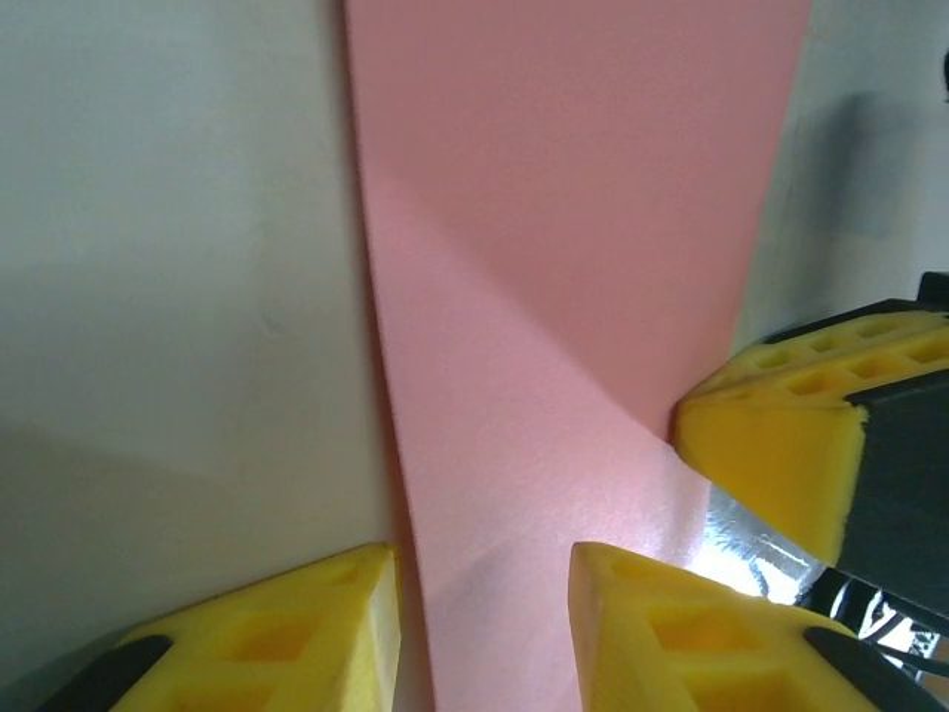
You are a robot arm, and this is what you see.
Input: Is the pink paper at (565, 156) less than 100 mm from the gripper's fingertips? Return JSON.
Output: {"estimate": true}
